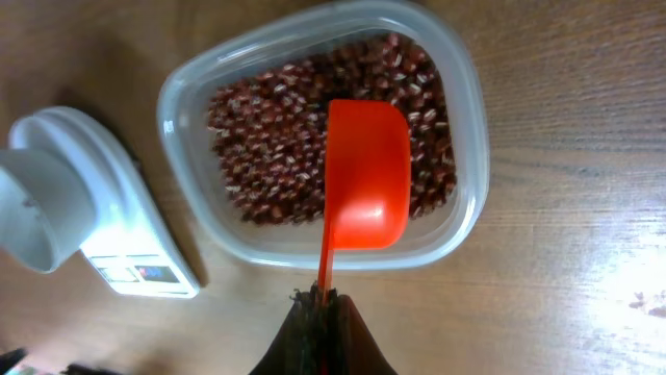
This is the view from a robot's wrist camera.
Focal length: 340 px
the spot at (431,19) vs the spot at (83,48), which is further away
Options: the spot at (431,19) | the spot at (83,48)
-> the spot at (83,48)
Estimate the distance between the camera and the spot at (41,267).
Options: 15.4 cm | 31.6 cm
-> 31.6 cm
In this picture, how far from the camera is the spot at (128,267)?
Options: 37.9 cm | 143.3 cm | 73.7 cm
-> 37.9 cm
